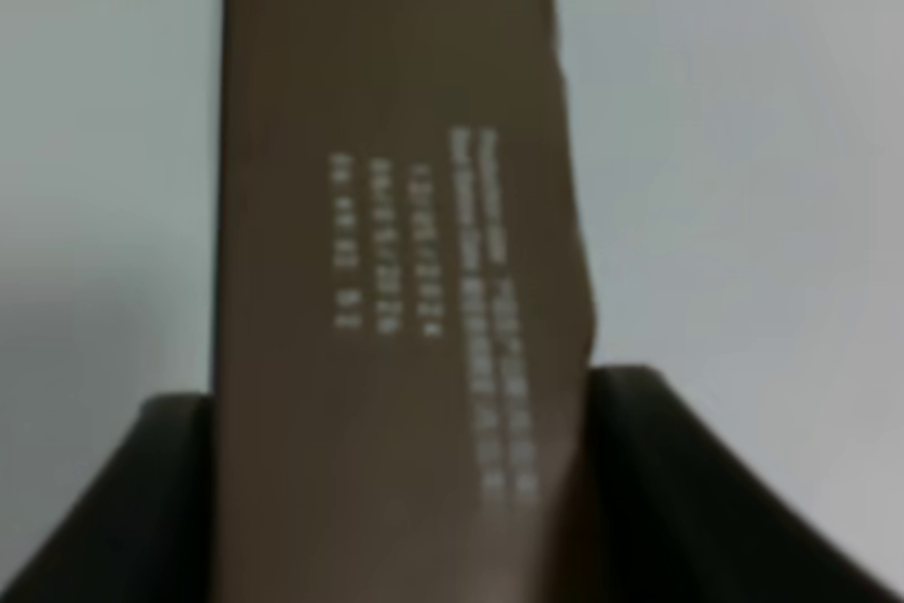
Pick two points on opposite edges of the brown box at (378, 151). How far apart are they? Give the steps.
Real span: about 2.9 cm
Edges: (221, 148), (569, 156)
Span in pixels = sqrt((569 - 221)^2 + (156 - 148)^2) = 348 px
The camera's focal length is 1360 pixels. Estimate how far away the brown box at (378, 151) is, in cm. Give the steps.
Depth = focal length * real span / span in pixels = 1360 * 2.9 / 348 = 11.3 cm
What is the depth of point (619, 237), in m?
0.28
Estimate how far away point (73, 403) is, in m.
0.26
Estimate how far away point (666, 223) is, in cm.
28.5
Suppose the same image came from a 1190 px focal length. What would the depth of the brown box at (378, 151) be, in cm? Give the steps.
Depth = focal length * real span / span in pixels = 1190 * 2.9 / 348 = 9.9 cm
